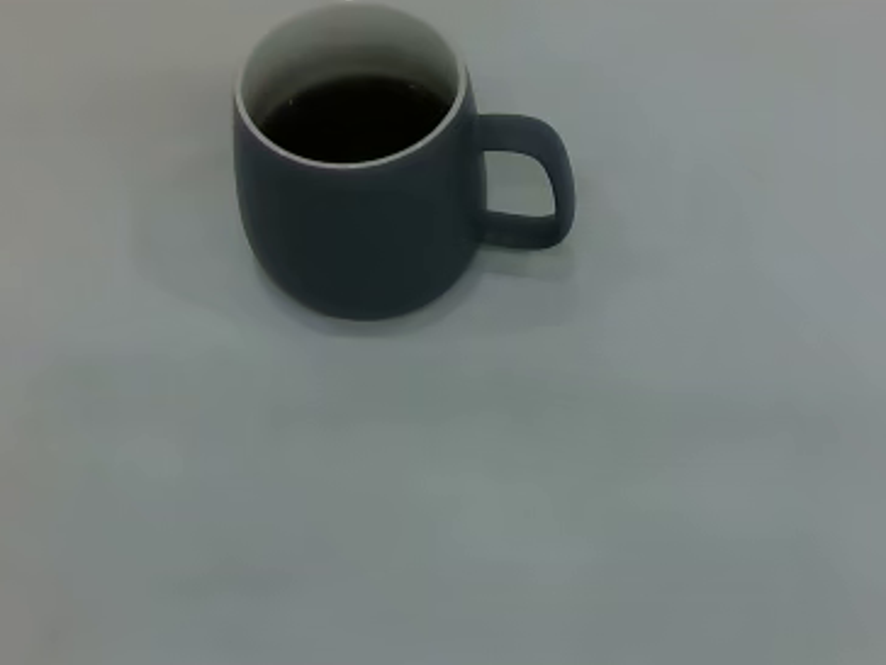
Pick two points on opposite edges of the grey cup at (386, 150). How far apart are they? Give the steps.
Physical size ≈ 11.6 cm
Endpoints: (322, 11), (450, 287)
Apparent size = √((450 − 322)² + (287 − 11)²) = 304 px
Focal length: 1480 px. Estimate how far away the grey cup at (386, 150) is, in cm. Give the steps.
Depth = focal length × physical size / apparent size = 1480 × 11.6 / 304 = 56.5 cm
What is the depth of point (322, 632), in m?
0.514
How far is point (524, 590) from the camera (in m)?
0.522
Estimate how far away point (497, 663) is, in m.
0.508
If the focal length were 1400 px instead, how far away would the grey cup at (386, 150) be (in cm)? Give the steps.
Depth = focal length × physical size / apparent size = 1400 × 11.6 / 304 = 53.4 cm
